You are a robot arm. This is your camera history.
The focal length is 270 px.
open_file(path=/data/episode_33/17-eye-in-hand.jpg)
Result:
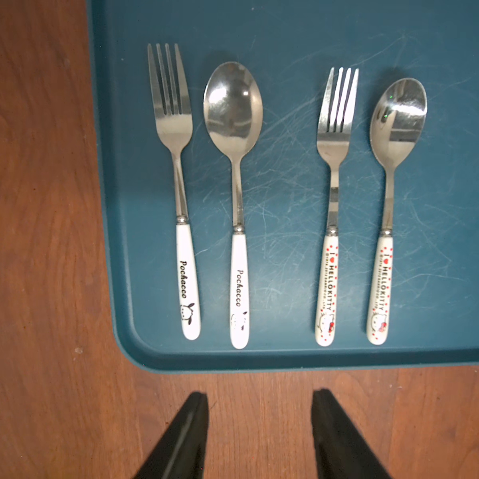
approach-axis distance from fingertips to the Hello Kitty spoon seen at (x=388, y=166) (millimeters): 131
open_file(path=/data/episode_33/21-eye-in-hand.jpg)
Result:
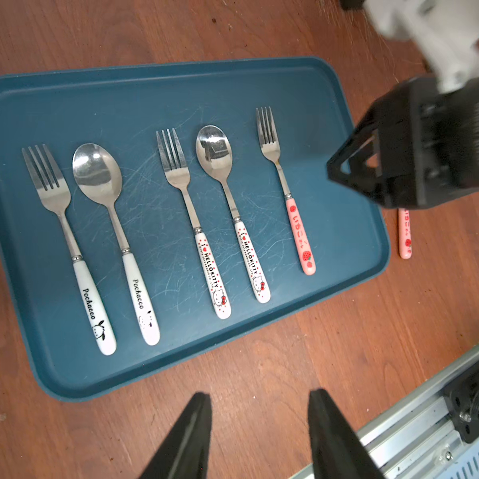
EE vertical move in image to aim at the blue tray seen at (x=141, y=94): up
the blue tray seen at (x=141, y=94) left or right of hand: left
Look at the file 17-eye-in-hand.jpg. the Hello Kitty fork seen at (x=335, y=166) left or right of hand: right
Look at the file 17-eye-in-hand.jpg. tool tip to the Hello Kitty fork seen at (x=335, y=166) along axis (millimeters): 128
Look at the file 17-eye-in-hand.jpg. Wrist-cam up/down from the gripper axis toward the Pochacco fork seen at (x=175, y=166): up
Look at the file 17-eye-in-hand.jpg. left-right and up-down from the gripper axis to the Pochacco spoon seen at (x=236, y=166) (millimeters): left by 19; up by 49
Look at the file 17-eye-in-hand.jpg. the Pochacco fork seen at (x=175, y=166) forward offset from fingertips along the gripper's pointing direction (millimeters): 118
